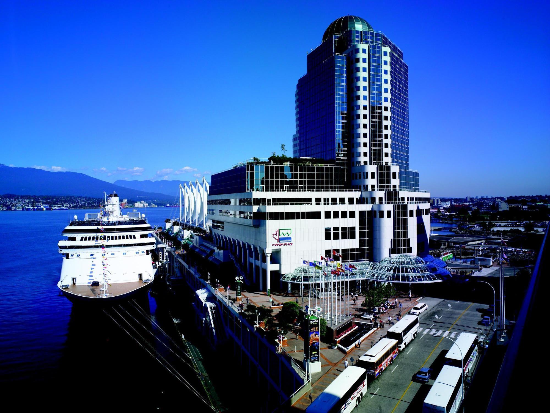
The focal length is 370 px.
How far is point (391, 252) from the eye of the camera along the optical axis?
7512 centimetres

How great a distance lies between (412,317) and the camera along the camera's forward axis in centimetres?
4762

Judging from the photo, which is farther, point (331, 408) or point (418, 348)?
point (418, 348)

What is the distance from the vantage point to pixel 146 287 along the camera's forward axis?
71125 millimetres

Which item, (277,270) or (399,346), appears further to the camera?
(277,270)

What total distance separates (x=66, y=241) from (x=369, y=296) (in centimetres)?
5448

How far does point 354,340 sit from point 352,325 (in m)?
4.28

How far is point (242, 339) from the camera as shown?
177ft

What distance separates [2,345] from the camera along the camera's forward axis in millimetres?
57344

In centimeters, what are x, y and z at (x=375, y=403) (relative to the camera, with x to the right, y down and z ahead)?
(865, 1699, 3234)

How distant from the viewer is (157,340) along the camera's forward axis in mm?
65000

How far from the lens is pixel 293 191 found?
74688 mm

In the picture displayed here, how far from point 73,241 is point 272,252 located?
123 feet

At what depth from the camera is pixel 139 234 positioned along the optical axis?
77438 mm

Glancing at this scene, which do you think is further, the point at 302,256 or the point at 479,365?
the point at 302,256

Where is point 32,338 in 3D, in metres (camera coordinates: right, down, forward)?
(-39.33, 21.32, 60.69)

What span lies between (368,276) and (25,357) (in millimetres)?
55779

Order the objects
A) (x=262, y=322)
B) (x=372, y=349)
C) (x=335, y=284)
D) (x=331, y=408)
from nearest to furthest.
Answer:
(x=331, y=408) → (x=372, y=349) → (x=262, y=322) → (x=335, y=284)

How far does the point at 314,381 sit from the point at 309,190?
46600 mm

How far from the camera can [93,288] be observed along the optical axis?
217ft

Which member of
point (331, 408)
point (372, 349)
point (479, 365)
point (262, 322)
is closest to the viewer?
point (479, 365)

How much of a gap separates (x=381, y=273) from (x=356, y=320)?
17943 mm

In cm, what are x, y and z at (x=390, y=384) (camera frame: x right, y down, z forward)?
(1093, 1686, 3553)
